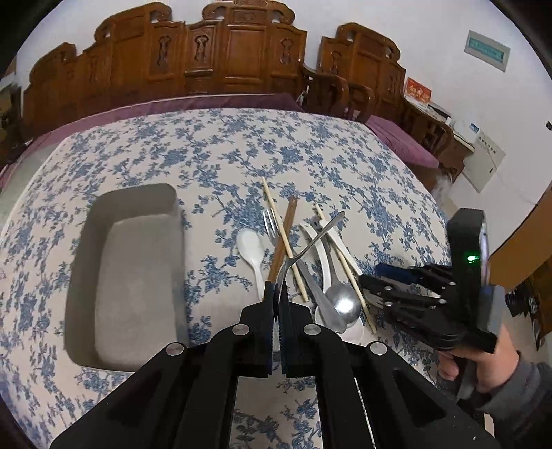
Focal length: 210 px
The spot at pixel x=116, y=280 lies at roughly 19.3 cm from the camera.
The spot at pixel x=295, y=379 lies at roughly 17.1 cm from the camera.
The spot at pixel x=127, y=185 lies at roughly 28.9 cm from the camera.
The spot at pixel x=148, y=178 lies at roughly 30.7 cm from the camera.
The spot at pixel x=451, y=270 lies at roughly 18.8 cm from the camera.
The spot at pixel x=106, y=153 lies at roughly 34.1 cm from the camera.
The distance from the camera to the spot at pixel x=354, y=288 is 24.1 cm.
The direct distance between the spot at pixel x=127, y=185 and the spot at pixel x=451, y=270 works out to 49.1 cm.
